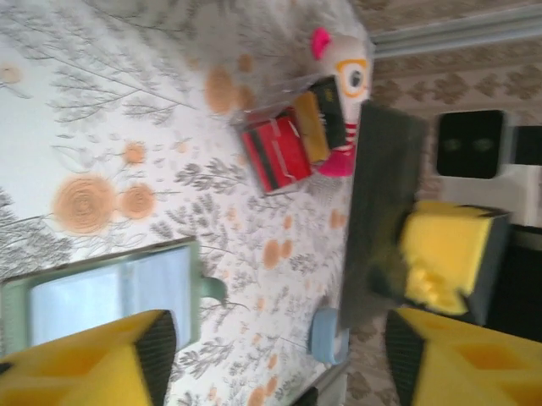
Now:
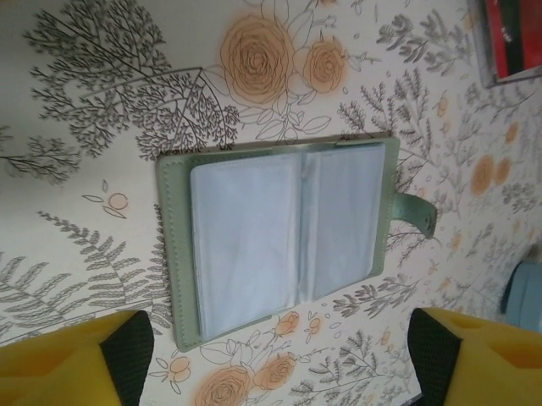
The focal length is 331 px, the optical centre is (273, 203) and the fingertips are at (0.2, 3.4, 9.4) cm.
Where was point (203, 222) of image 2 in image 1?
[42, 327]
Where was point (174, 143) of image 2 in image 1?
[16, 271]
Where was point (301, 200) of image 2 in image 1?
[125, 296]
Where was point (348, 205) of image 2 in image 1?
[163, 294]
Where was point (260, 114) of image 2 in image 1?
[88, 240]
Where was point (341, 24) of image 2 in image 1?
[148, 175]
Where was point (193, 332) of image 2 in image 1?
out of view
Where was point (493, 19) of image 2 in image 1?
[255, 160]
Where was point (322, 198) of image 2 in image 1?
[141, 291]
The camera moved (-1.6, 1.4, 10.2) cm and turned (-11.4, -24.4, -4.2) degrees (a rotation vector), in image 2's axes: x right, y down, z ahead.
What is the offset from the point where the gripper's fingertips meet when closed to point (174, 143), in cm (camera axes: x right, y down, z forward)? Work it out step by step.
In image 1: (16, 271)
Lens distortion: small
Without the rotation = (16, 271) rotated by (11.4, 24.4, 4.2) degrees = (195, 186)
Disparity in y = 186 - 143 = 43 px
Pixels from centre = 186 - 203 = -17 px
Depth = (focal length * move down - pixels from centre * move ahead) / disparity = (331 * 1.4 - (-17) * 10.2) / 43 = (463.4 - (-173.4)) / 43 = 636.8 / 43 = 14.8 cm
Right of the camera = (x - centre x) * depth / focal length = (174 - 273) * 14.8 / 331 = -4.4 cm
Down from the camera = (y - centre y) * depth / focal length = (143 - 203) * 14.8 / 331 = -2.7 cm
From the fingertips = (right, down, depth) - fingertips = (-4.4, -2.7, 14.8) - (0.2, 3.4, 9.4) = (-4.6, -6.1, 5.4) cm
Between the fingers? no
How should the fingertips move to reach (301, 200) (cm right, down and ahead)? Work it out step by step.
In image 1: (125, 296)
Lens distortion: small, but the shift is too small to rely on once the turn is undone
Estimated depth ~ 18.5 cm
Right of the camera = (x - centre x) * depth / focal length = (301 - 273) * 18.5 / 331 = 1.6 cm
Down from the camera = (y - centre y) * depth / focal length = (200 - 203) * 18.5 / 331 = -0.2 cm
From the fingertips = (right, down, depth) - fingertips = (1.6, -0.2, 18.5) - (0.2, 3.4, 9.4) = (1.4, -3.6, 9.1) cm
Between the fingers? no
